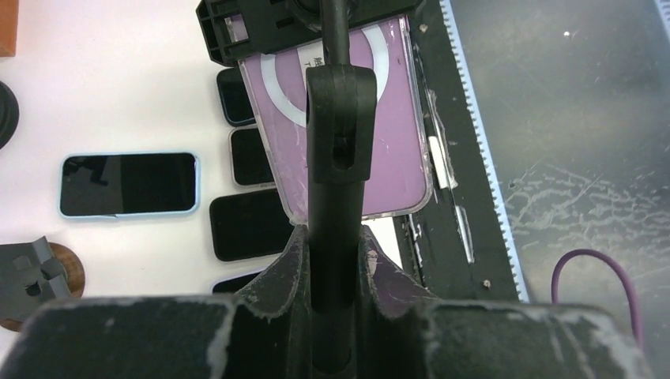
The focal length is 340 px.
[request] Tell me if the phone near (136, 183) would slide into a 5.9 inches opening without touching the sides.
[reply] yes
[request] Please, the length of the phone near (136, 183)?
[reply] about 5.9 inches
